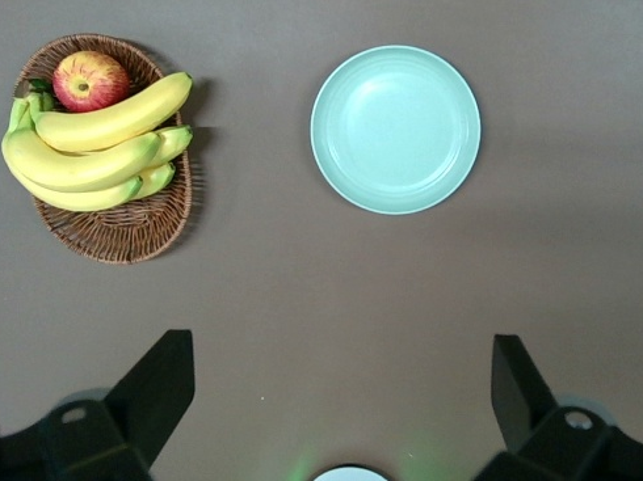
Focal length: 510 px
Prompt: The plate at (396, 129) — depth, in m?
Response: 0.609 m.

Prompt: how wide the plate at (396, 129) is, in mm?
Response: 201 mm.

